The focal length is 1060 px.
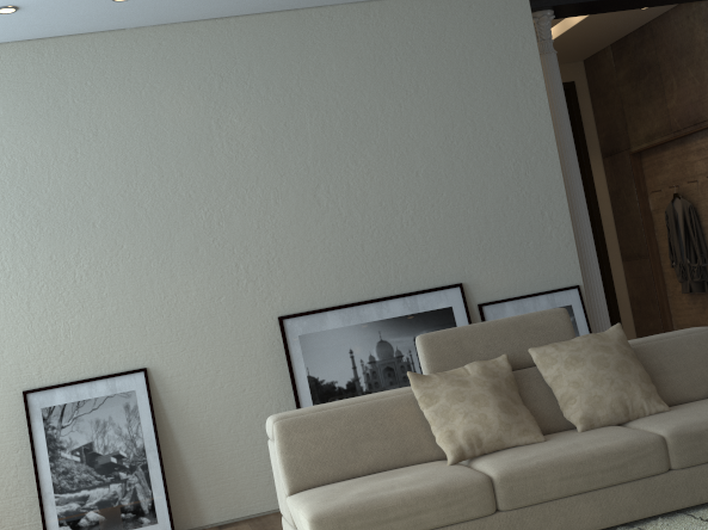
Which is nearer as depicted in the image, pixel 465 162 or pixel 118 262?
pixel 118 262

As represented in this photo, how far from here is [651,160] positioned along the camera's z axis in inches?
372

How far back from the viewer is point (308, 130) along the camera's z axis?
652 centimetres

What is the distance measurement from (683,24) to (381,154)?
3.26m

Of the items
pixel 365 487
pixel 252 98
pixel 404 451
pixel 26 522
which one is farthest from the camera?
pixel 252 98

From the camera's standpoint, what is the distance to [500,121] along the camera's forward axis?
22.3 ft

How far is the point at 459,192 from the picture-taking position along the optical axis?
6705mm

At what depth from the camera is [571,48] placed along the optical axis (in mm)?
9419

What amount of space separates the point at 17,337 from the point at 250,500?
1.65 m

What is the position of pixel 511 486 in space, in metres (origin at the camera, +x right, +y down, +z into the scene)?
(0.64, 0.90, 4.34)

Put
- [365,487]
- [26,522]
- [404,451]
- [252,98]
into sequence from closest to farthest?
[365,487], [404,451], [26,522], [252,98]

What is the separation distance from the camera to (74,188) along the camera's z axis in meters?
6.20

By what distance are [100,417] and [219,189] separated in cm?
150

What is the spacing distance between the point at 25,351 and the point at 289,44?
2413 millimetres

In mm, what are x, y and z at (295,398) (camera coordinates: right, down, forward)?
(-346, 787, 6290)

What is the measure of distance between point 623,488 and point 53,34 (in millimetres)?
4062

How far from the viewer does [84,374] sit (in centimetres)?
615

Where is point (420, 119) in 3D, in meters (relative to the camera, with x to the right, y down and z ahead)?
(0.42, -0.92, 6.68)

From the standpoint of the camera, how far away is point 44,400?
6.06 metres

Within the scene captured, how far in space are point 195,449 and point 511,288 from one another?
2204 millimetres

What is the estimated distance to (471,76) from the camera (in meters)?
6.77

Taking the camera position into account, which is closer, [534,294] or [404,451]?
[404,451]

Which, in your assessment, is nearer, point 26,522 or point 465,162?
point 26,522
